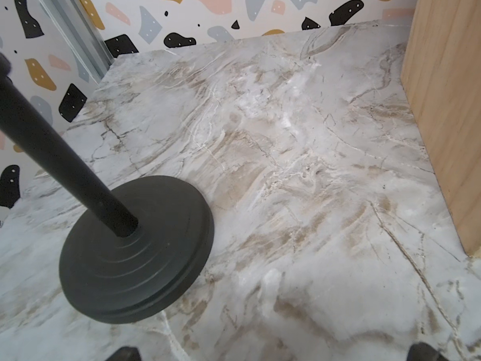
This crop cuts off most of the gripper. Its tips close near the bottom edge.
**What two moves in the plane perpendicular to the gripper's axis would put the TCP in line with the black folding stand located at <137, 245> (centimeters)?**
9.9 cm to the left; 2.3 cm down

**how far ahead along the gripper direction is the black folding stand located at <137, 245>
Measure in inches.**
3.9 in

